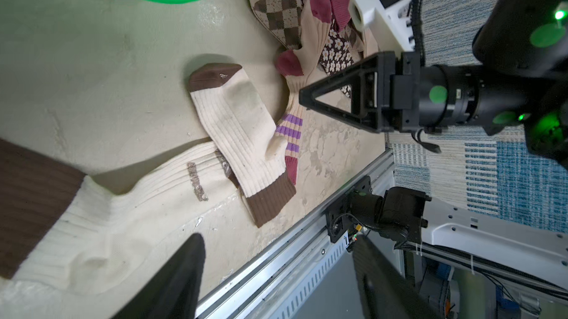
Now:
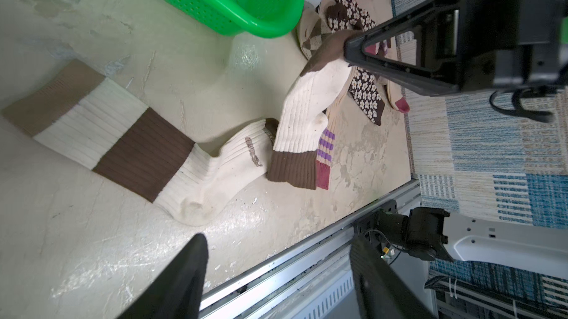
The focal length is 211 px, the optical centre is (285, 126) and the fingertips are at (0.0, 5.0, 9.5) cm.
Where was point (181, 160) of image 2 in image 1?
[62, 204]
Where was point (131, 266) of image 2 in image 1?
out of view
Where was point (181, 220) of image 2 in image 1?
[69, 288]
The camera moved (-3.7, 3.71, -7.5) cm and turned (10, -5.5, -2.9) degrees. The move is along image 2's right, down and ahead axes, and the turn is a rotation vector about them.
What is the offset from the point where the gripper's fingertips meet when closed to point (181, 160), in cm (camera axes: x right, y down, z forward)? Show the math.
In image 1: (62, 204)
Lens distortion: small
Without the rotation = (62, 204) rotated by (-10, 5.5, 2.9) degrees = (82, 228)
Shift in x = 82 - 181 = -99 px
Pixels from centre = 82 - 285 = -203 px
Depth = (focal length * move right - pixels from centre * move ahead) / shift = (211 * (-3.7) - (-203) * (-7.5)) / (-99) = (-780.7 - 1522.5) / (-99) = -2303.2 / (-99) = 23.3 cm
Right of the camera ≈ -11.5 cm
Down from the camera ≈ 3.5 cm
Offset = (right, down, depth) - fingertips = (-11.5, 3.5, 23.3) - (0.0, 5.0, 9.5) = (-11.5, -1.5, 13.8) cm
Between the fingers? no
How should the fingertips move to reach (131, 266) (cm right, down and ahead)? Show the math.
In image 1: out of view, so can't triangulate
Depth by eye ≈ 20.5 cm
Right of the camera ≈ -15.0 cm
Down from the camera ≈ 12.8 cm
Offset = (right, down, depth) - fingertips = (-15.0, 12.8, 20.5) - (0.0, 5.0, 9.5) = (-15.0, 7.8, 11.0) cm
Between the fingers? no
